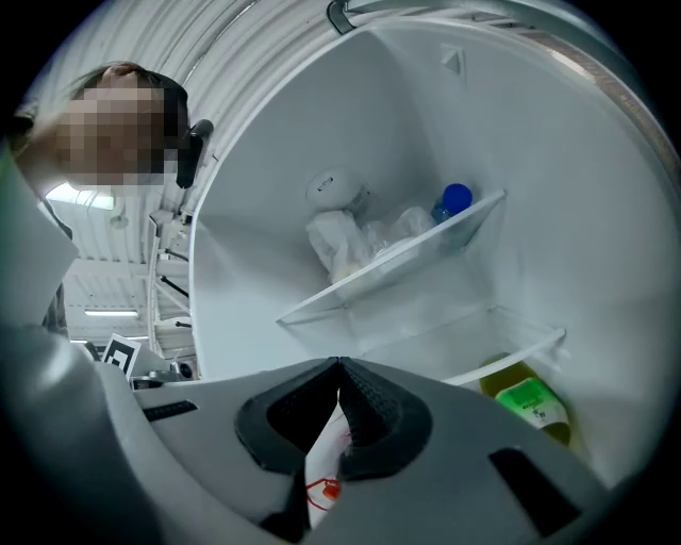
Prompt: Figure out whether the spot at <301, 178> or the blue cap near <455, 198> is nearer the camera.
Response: That would be the blue cap near <455, 198>.

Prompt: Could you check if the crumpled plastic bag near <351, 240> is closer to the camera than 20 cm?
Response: No.

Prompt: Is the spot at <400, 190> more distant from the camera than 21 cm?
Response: Yes.

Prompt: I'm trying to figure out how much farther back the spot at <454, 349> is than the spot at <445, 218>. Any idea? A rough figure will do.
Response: 14 cm farther.

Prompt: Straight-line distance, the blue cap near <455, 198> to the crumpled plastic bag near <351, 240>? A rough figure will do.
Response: Looks like 21 cm.

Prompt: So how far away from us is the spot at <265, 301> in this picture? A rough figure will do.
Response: I'd estimate 30 cm.

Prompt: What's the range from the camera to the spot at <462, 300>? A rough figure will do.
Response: Close to 36 cm.

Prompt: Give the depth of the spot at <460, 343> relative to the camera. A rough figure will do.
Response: I'd estimate 35 cm.

